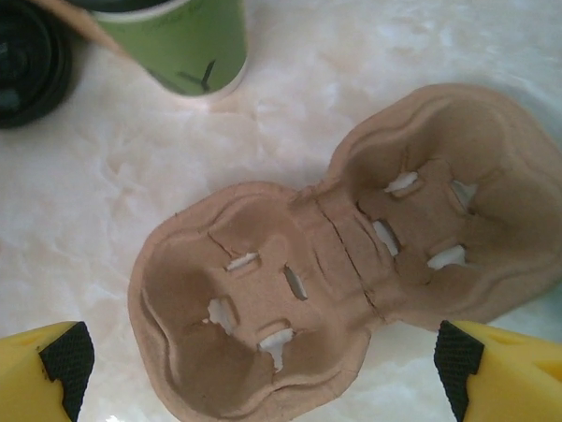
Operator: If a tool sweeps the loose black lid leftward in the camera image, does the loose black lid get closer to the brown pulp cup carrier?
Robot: No
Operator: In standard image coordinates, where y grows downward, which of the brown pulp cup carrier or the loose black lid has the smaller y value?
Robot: The loose black lid
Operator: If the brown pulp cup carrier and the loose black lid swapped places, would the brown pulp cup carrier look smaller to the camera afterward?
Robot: Yes
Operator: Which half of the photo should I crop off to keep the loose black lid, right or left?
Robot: Right
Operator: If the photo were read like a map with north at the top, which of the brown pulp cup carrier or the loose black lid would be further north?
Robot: The loose black lid
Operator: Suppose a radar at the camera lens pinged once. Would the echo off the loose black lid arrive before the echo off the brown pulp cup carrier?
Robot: No
